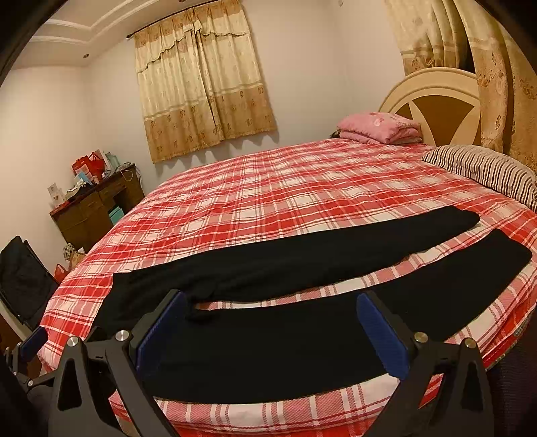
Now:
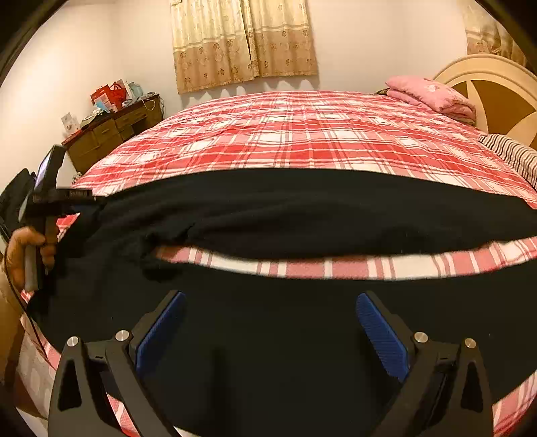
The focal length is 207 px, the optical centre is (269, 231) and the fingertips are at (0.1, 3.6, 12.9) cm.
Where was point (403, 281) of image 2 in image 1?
[341, 294]
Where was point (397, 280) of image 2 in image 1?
[338, 294]
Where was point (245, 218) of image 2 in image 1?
[247, 279]
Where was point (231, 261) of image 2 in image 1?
[244, 304]
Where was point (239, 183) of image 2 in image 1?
[236, 257]
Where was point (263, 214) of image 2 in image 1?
[256, 275]
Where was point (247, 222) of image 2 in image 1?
[248, 281]
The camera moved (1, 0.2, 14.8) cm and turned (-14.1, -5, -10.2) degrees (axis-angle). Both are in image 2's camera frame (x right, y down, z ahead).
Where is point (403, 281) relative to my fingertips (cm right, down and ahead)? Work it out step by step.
Match in image 1: (341, 294)
Lens distortion: too large to triangulate
Estimated depth ≈ 13.8 cm
Right of the camera ≈ 10.8 cm
Down from the camera ≈ 4.0 cm
Offset = (right, down, depth) - fingertips = (10.8, 4.0, 13.8) - (0.1, 3.6, 12.9) = (10.7, 0.4, 0.9) cm
Would the fingertips close on that exact spot? no
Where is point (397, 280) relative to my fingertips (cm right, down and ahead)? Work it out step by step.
Match in image 1: (338, 294)
Lens distortion: too large to triangulate
Estimated depth ≈ 14.0 cm
Right of the camera ≈ 10.3 cm
Down from the camera ≈ 3.9 cm
Offset = (right, down, depth) - fingertips = (10.3, 3.9, 14.0) - (0.1, 3.6, 12.9) = (10.2, 0.3, 1.1) cm
Would the fingertips close on that exact spot? no
